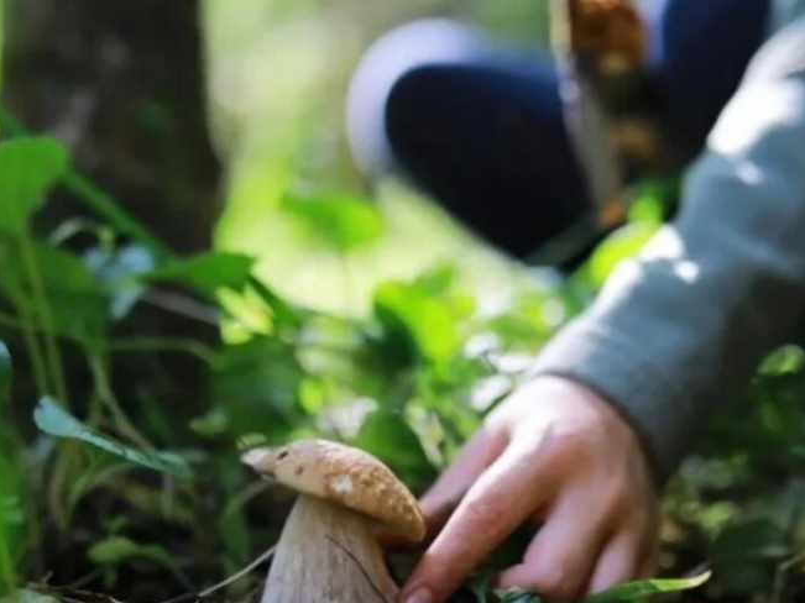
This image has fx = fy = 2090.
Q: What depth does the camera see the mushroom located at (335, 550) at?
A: 86.7 cm.
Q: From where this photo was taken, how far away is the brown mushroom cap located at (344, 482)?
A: 83.8 cm.
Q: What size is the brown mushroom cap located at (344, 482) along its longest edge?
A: 7.4 cm.
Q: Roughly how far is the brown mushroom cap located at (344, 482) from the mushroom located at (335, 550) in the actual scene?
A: 4.1 cm.
